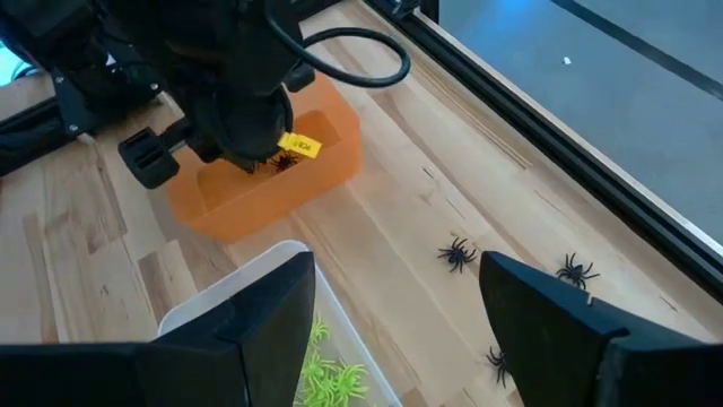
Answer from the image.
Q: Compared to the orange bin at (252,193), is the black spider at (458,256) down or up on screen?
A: down
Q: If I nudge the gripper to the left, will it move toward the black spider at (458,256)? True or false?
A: False
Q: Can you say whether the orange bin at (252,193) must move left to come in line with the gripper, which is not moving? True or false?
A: False
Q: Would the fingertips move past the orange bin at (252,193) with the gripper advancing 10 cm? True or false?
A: False
